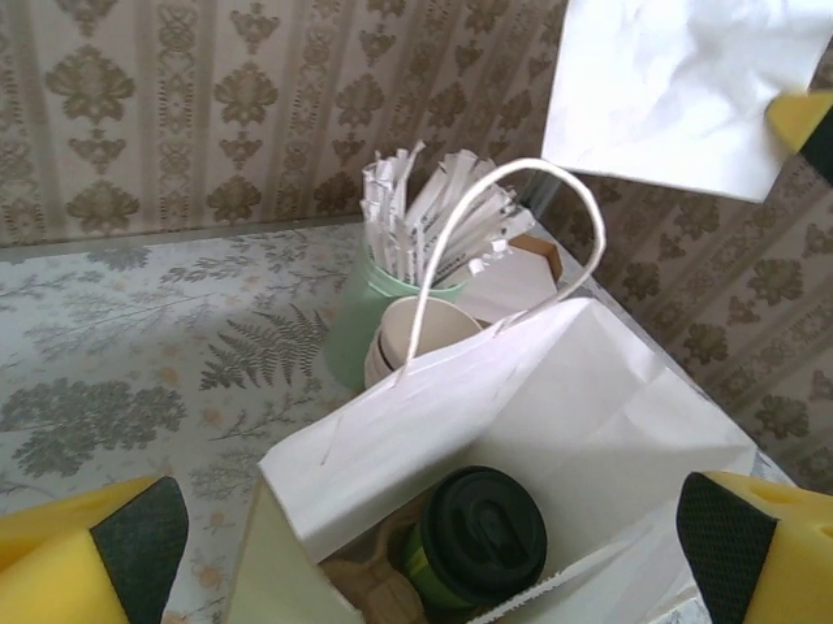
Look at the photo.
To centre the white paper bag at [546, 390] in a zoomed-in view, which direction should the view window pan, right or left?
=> Right
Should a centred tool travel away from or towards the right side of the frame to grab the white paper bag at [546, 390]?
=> Towards
